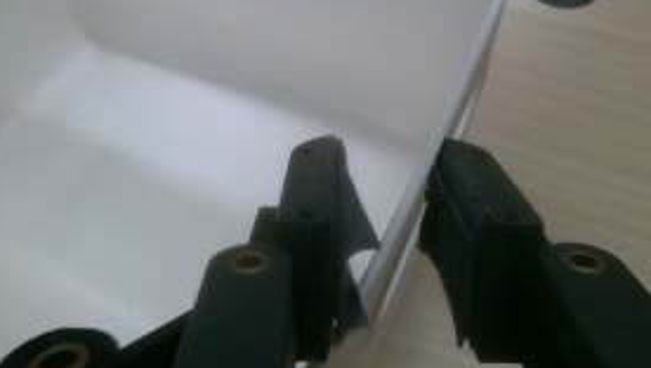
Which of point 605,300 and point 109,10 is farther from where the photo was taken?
point 109,10

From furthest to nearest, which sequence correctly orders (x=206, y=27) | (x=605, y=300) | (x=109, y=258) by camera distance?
(x=206, y=27), (x=109, y=258), (x=605, y=300)

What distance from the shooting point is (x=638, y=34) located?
0.296 meters

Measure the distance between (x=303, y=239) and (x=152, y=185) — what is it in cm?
20.5

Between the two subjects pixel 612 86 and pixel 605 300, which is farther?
pixel 612 86

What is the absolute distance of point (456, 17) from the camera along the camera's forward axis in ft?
0.668

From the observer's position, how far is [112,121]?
28.1cm

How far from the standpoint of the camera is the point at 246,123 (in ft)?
0.905

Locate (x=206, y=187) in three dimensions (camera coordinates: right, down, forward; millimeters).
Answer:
(-60, 1, 260)

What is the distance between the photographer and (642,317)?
6.0cm

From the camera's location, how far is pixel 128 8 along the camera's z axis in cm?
28.5

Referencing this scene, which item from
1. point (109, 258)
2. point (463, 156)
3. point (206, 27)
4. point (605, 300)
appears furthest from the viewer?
point (206, 27)

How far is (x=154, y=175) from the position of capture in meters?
0.265

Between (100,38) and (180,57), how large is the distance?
5.2 centimetres

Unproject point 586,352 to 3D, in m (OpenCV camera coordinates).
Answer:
(0.029, 0.019, 0.057)

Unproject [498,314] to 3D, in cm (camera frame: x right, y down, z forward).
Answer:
(2.6, 2.0, 7.8)

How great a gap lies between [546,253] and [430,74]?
16.9 cm

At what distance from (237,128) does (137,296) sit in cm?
9.6

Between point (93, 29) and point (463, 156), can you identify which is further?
point (93, 29)

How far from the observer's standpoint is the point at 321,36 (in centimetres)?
24.8

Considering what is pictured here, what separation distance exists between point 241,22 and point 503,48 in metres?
0.155

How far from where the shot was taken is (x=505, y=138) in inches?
10.61
